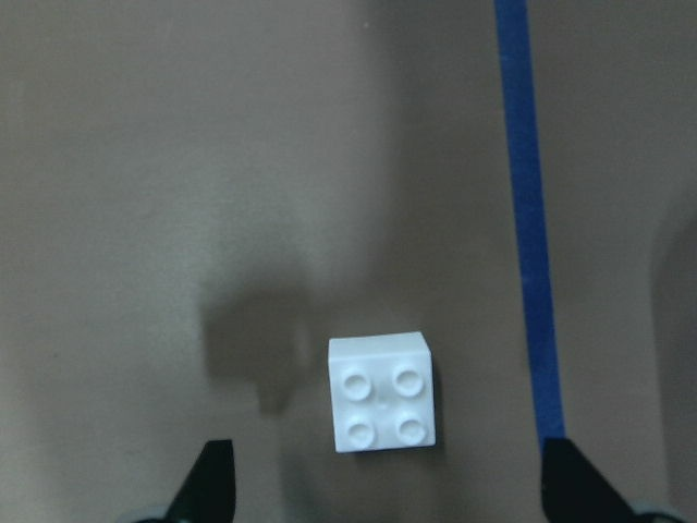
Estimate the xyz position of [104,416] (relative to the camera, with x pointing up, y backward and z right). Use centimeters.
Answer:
(-5.5, -18.2, -8.9)

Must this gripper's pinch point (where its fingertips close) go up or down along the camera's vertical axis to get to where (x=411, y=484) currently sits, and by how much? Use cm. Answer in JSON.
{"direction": "down", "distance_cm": 2.6}

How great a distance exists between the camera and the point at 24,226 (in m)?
0.17

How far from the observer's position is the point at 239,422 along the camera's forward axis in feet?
0.60

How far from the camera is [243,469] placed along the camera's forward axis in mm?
187

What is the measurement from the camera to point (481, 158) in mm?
170

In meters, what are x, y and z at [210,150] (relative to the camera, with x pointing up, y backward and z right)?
(0.037, -0.167, -0.046)

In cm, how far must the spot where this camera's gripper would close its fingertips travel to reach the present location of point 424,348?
3.2

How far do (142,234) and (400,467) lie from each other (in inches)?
4.93

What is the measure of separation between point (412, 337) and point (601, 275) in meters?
0.07

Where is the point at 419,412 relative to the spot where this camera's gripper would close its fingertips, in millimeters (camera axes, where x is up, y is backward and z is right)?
(8, -6, 10)

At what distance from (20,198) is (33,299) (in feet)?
0.11

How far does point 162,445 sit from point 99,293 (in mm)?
60

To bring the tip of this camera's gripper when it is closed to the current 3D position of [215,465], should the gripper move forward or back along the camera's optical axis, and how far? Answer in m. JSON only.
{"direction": "back", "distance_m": 0.032}

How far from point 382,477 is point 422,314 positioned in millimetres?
65

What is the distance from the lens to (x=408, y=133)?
168 mm

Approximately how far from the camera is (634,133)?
0.17 meters

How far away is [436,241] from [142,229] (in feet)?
0.33

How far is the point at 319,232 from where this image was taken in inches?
6.80

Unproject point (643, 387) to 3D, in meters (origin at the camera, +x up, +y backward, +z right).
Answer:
(-0.046, -0.185, 0.107)

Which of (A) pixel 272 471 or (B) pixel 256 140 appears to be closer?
(B) pixel 256 140

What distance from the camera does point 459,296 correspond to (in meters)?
0.18

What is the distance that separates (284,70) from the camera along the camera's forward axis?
0.535 ft
